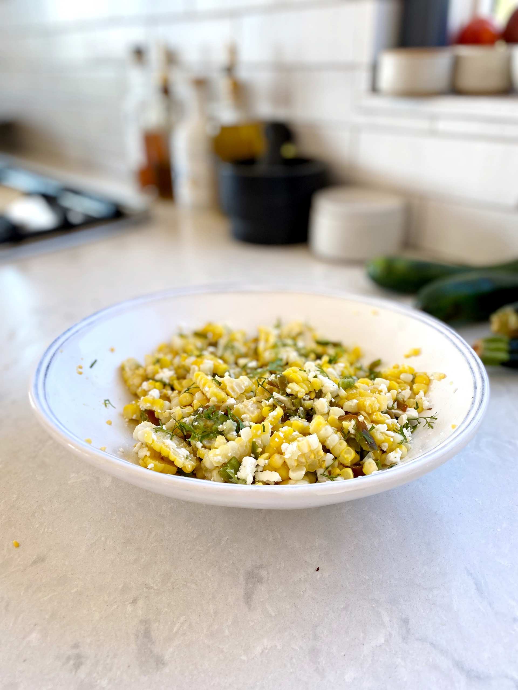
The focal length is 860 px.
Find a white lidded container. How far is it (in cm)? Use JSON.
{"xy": [356, 223], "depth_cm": 140.5}
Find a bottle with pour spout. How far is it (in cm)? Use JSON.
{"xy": [194, 154], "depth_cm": 170.3}
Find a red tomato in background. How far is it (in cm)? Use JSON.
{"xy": [479, 32], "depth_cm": 142.0}
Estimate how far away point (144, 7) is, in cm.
184.8
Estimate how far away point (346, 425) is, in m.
0.86
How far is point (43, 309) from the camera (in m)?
1.31
